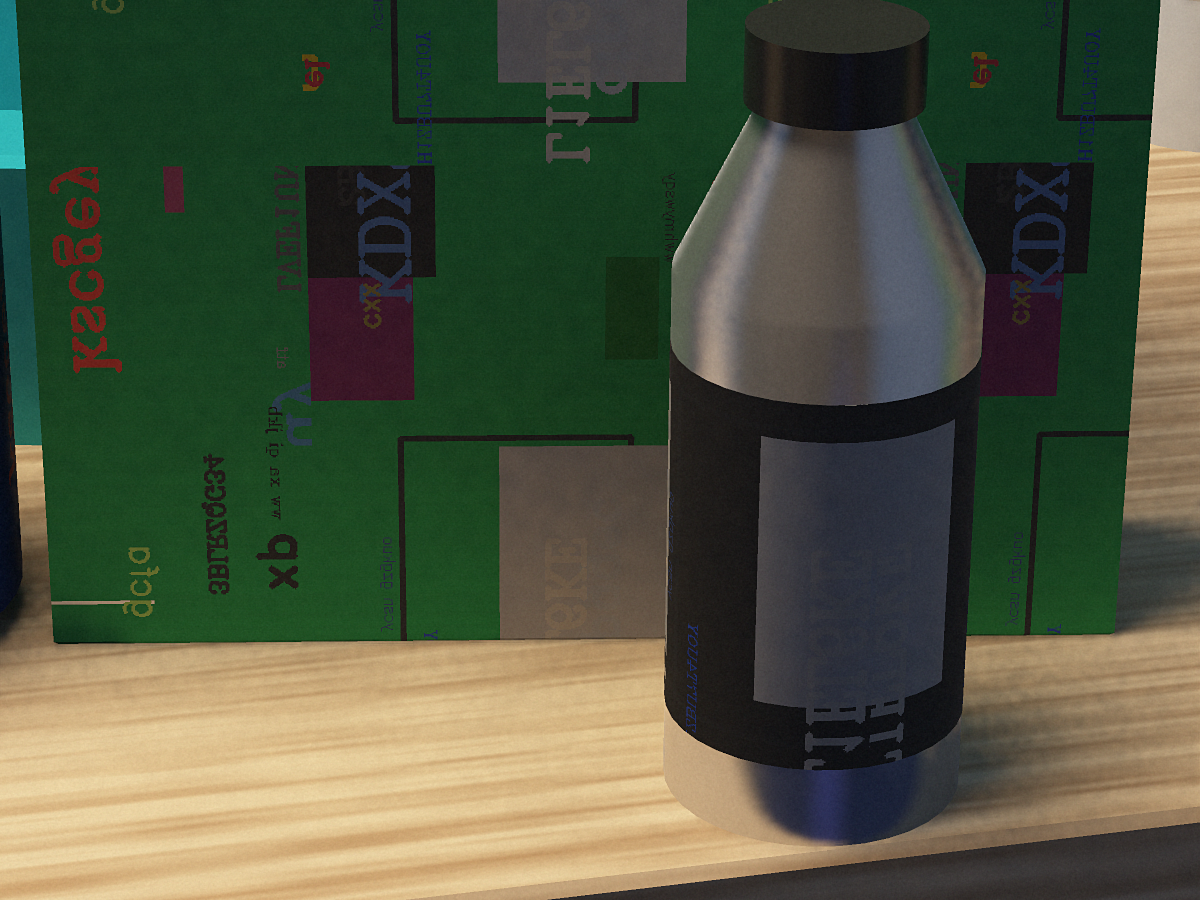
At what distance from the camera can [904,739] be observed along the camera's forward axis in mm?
637

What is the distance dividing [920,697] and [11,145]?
1.283 feet

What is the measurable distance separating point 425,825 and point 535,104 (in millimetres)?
129

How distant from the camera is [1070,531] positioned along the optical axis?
70.3 cm

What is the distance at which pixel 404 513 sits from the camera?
69.7cm

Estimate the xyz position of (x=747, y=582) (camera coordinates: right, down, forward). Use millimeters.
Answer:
(25, 22, 624)

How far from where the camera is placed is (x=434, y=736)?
67.5 centimetres

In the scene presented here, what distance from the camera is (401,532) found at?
699 millimetres

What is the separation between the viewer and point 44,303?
2.221 ft

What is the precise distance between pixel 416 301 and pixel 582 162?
4.0cm

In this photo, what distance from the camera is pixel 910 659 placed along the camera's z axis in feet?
2.070

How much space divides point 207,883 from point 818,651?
11.0 centimetres

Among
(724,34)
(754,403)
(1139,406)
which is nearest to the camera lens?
(754,403)

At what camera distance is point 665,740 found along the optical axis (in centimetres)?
65.8

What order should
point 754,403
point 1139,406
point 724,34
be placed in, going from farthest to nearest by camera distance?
point 1139,406 > point 724,34 > point 754,403

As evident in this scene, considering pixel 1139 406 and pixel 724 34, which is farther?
pixel 1139 406

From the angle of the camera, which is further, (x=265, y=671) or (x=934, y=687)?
(x=265, y=671)

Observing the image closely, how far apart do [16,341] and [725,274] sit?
0.222 metres

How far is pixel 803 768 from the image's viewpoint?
635mm

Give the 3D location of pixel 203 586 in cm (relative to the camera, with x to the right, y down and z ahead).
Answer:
(-7.4, 2.6, 70.2)

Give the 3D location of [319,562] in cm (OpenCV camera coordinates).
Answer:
(-5.2, 2.1, 70.1)

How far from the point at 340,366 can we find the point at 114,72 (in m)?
0.068

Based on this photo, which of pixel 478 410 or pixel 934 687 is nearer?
pixel 934 687
